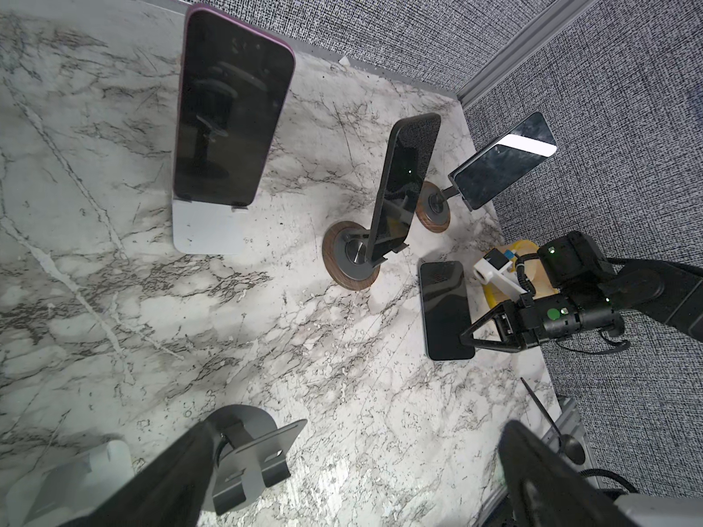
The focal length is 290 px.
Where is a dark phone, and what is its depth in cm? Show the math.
Position in the image: (494, 169)
Edge pixels: (492, 143), (518, 178)
Apparent size = √((518 − 492)² + (178 − 143)²) = 44 px
Real size ≈ 6.8 cm
Depth = focal length × real size / apparent size = 290 × 6.8 / 44 = 44.8 cm
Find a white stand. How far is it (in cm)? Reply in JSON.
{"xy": [207, 224], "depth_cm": 30.8}
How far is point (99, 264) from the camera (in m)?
0.257
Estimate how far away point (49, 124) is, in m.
0.261
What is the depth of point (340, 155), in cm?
44.9
